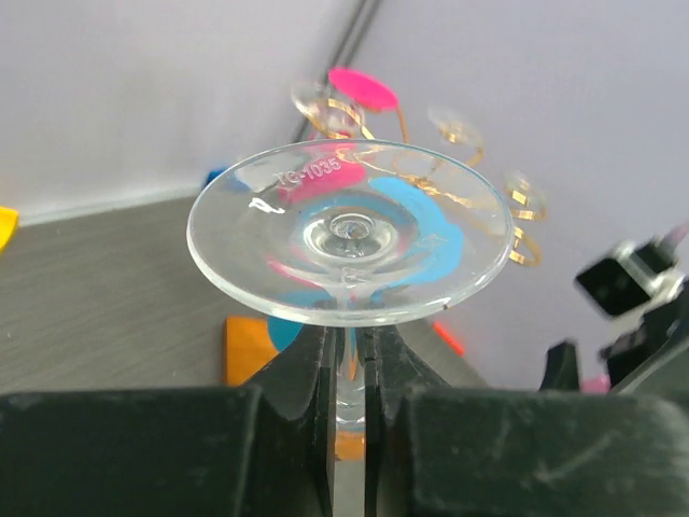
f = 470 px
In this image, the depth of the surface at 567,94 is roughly 62.6cm.
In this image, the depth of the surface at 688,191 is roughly 57.3cm.
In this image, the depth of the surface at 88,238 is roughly 61.6cm.
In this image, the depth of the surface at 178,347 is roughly 56.3cm.
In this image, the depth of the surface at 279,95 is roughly 79.7cm.
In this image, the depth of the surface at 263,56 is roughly 70.7cm.
